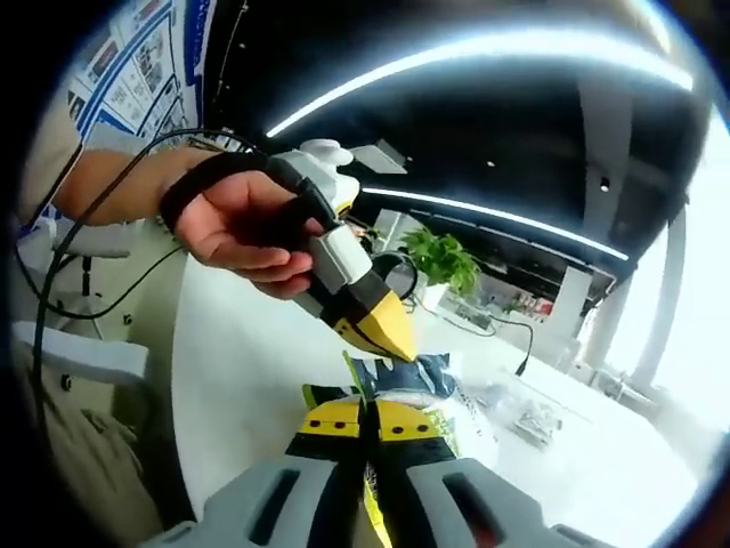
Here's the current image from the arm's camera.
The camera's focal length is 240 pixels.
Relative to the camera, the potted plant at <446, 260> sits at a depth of 90.4 cm.
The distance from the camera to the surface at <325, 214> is 14.5 cm.
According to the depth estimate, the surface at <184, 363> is 12.3 cm from the camera.
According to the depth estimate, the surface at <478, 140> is 252.3 cm from the camera.
